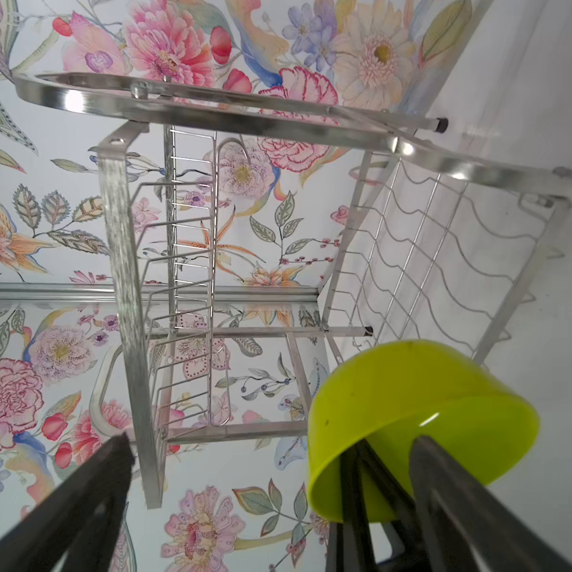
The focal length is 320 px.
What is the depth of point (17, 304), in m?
0.741
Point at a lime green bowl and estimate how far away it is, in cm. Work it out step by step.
Pixel: (409, 388)
Opposite edges: (308, 446), (514, 394)
Apparent span = sqrt((514 - 308)^2 + (446 - 394)^2) = 212 px
True span: about 9.1 cm
Depth = focal length * true span / apparent span = 320 * 9.1 / 212 = 13.7 cm
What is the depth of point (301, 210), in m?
0.632
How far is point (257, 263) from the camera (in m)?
0.762
